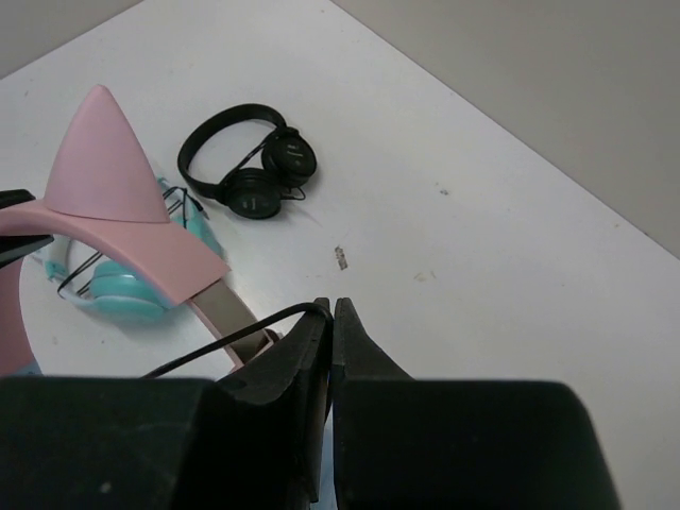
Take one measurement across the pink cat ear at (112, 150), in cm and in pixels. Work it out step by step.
Actual size ≈ 4.1 cm
Edge pixels: (105, 219), (117, 103)
Size in the image = sqrt((117 - 105)^2 + (219 - 103)^2) = 117 px
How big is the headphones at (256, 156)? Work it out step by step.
Actual size ≈ 12.9 cm
Edge pixels: (216, 199), (286, 125)
Size in the image = sqrt((286 - 216)^2 + (199 - 125)^2) = 102 px
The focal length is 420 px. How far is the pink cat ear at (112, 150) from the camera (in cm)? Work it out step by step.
Distance = focal length * actual size / size in the image = 420 * 4.1 / 117 = 14.7 cm
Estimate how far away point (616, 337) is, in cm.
49.2
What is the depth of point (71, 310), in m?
0.478
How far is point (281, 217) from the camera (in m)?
0.534
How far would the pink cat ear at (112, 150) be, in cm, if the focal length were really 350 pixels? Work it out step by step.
Distance = focal length * actual size / size in the image = 350 * 4.1 / 117 = 12.3 cm
